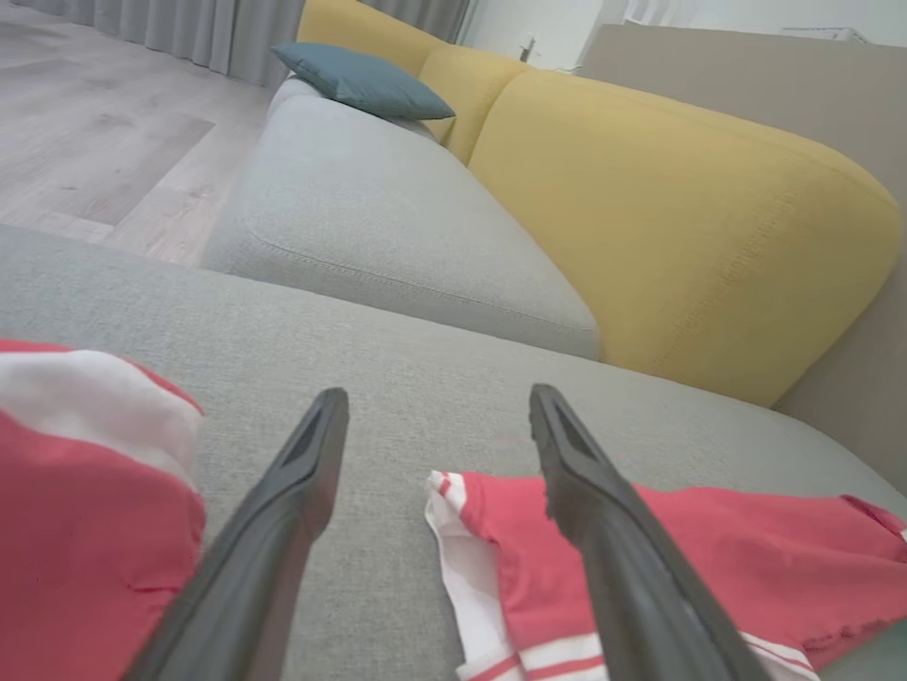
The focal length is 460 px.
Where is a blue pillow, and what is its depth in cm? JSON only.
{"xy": [357, 78], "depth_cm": 142.4}
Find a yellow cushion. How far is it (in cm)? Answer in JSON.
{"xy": [714, 228], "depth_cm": 61.3}
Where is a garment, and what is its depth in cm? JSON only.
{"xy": [811, 568], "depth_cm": 25.5}
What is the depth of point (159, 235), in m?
1.07
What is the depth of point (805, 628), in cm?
23.0
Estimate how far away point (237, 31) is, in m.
2.94
